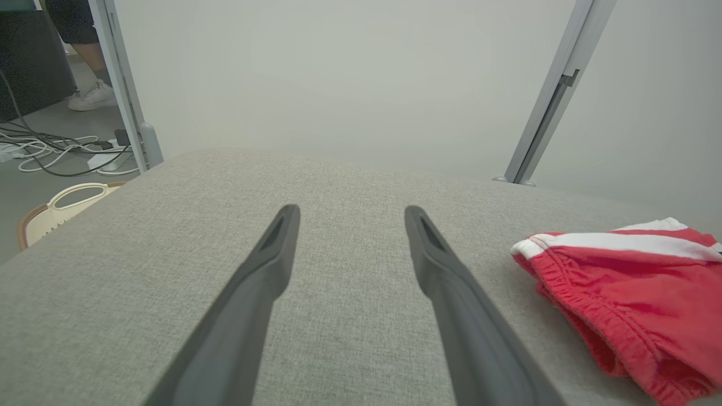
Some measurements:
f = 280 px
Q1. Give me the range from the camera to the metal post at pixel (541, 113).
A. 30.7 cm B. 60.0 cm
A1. B.

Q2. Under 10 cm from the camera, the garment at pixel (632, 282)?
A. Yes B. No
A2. B.

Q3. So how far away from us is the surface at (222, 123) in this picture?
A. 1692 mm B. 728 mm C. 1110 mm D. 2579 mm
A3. B.

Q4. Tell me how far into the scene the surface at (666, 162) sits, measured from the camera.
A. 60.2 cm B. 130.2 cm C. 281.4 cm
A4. A.

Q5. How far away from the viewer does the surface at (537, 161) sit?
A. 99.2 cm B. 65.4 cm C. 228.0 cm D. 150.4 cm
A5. B.

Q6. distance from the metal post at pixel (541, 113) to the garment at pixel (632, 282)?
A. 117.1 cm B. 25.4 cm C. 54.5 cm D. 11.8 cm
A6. C.

